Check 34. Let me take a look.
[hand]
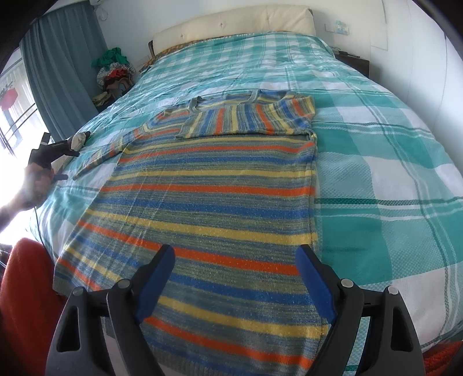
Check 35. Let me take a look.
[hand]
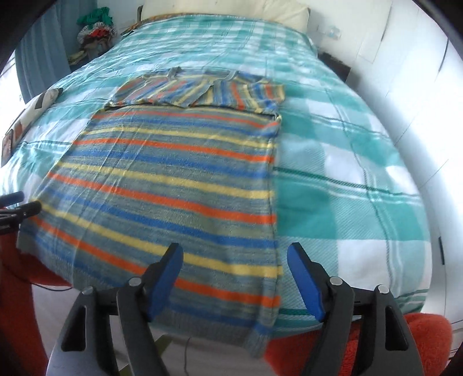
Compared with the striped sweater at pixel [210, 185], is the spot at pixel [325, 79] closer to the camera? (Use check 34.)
no
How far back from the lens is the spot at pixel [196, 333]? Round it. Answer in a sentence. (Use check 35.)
The estimated depth of the spot at pixel [196, 333] from the camera is 12 cm.
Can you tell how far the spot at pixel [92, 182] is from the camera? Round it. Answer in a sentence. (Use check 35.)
By my estimate, the spot at pixel [92, 182] is 18 cm from the camera.
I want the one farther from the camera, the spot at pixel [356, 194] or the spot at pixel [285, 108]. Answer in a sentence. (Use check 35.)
Seen from the camera, of the spot at pixel [356, 194] and the spot at pixel [285, 108] the further one is the spot at pixel [285, 108].
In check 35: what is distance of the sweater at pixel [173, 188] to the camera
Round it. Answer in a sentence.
The sweater at pixel [173, 188] is at a depth of 18 cm.
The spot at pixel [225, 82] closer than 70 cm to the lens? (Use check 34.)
yes
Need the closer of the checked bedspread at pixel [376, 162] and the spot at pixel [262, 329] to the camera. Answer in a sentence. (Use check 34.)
Of the checked bedspread at pixel [376, 162] and the spot at pixel [262, 329], the camera is closer to the spot at pixel [262, 329].
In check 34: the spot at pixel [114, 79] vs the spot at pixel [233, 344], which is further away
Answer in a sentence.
Out of the spot at pixel [114, 79] and the spot at pixel [233, 344], the one further from the camera is the spot at pixel [114, 79].
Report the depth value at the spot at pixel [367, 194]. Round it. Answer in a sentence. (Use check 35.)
Along the camera's viewing axis, the spot at pixel [367, 194] is 20 cm out.
